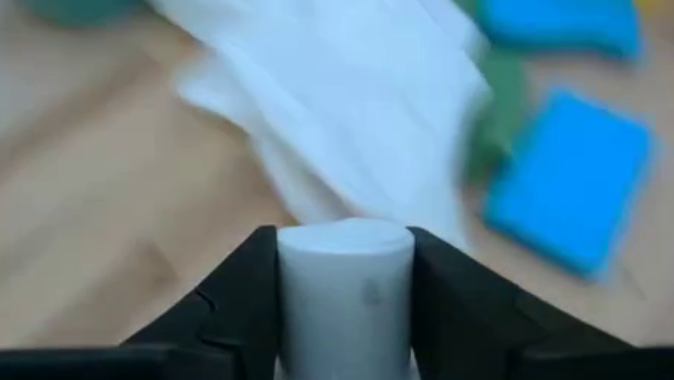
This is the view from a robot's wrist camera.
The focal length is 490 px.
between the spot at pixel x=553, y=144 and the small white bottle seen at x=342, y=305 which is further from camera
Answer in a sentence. Of the spot at pixel x=553, y=144 and the small white bottle seen at x=342, y=305, the one with the larger depth is the spot at pixel x=553, y=144.
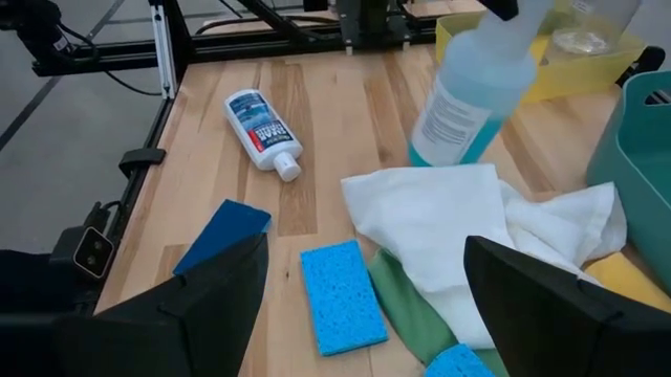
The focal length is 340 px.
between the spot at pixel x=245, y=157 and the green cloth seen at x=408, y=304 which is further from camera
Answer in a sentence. Of the spot at pixel x=245, y=157 and the green cloth seen at x=408, y=304, the one with the larger depth is the spot at pixel x=245, y=157.
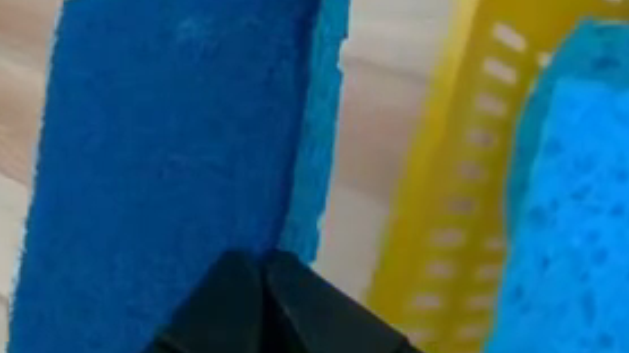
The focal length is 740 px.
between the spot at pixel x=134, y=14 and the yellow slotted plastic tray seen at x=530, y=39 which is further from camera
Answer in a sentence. Of the spot at pixel x=134, y=14 and the yellow slotted plastic tray seen at x=530, y=39, the one with the larger depth is the yellow slotted plastic tray seen at x=530, y=39.
